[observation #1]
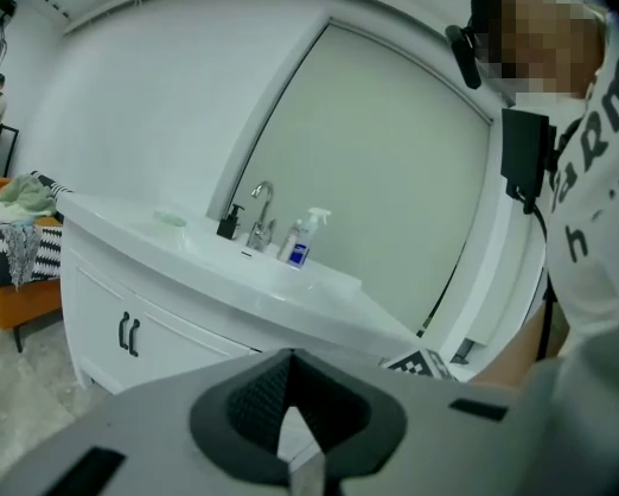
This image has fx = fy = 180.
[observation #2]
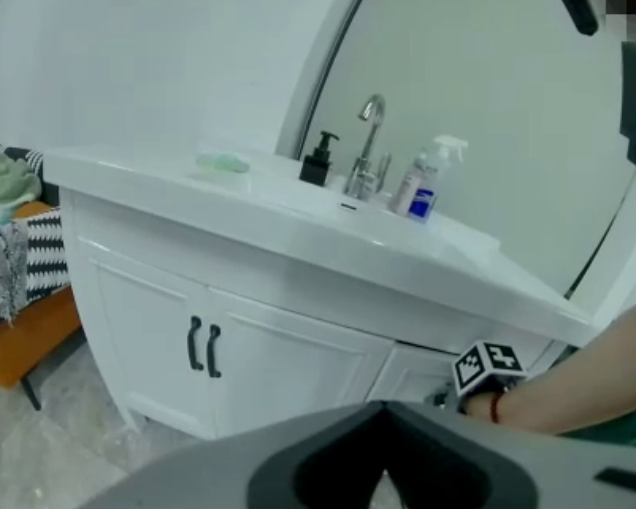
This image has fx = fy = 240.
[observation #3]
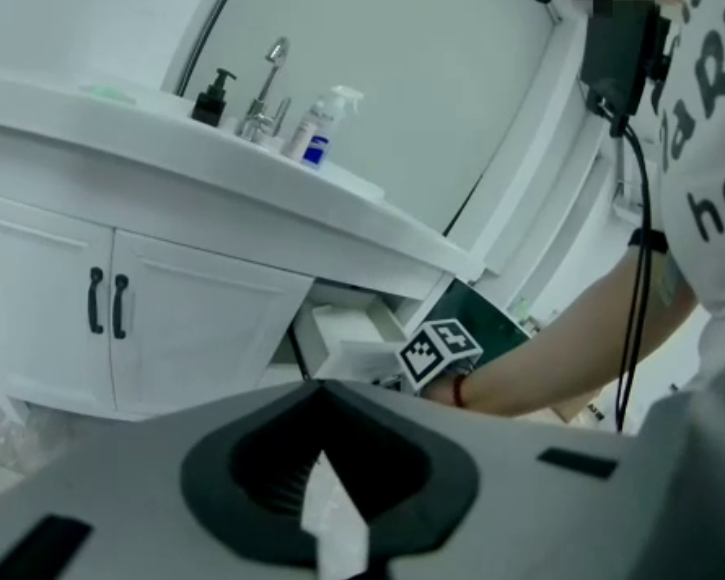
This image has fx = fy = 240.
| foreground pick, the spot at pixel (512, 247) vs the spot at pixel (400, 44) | The spot at pixel (400, 44) |
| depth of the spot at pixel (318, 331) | 40.4 centimetres |
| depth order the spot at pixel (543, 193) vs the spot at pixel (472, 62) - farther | The spot at pixel (543, 193) |
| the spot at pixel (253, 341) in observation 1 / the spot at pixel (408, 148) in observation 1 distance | 131.3 centimetres |
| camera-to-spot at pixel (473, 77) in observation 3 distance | 95.7 centimetres |
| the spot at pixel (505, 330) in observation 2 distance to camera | 28.6 centimetres |
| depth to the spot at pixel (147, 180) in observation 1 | 68.1 centimetres |
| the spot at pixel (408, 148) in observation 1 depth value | 101.3 centimetres |
